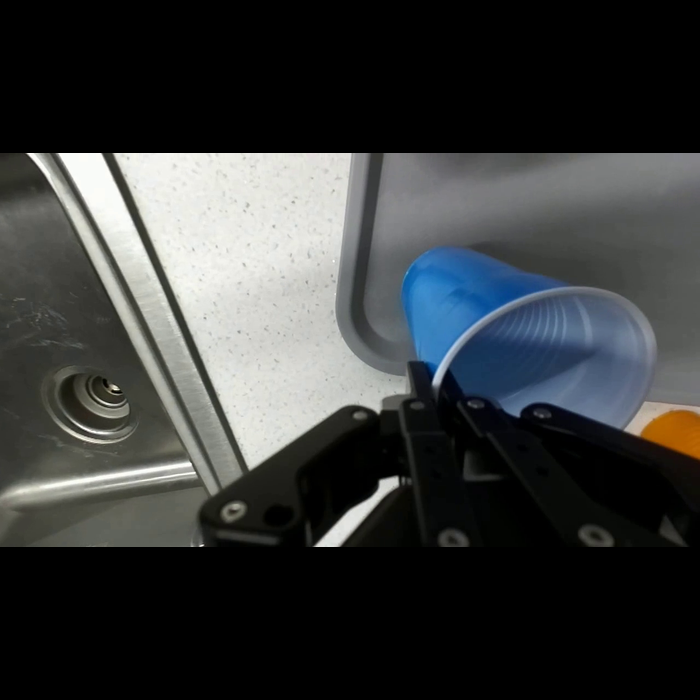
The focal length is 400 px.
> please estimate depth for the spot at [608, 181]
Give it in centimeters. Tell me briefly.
26.3 cm from the camera.
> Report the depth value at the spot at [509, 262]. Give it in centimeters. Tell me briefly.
Roughly 28.6 cm from the viewpoint.
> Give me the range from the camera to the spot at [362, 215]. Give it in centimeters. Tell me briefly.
26.2 cm, roughly.
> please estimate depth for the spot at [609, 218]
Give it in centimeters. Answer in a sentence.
Its depth is about 27.3 cm.
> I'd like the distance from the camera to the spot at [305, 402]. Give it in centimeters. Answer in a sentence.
I'd estimate 34.3 cm.
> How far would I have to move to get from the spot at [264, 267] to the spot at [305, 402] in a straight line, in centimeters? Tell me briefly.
roughly 12.1 cm
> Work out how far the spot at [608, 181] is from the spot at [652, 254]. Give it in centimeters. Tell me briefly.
Estimated: 6.5 cm.
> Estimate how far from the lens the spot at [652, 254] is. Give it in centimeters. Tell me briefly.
About 28.4 cm.
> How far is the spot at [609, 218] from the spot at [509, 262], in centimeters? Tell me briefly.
approx 7.0 cm
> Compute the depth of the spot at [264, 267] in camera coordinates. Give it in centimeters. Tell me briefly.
Around 29.1 cm.
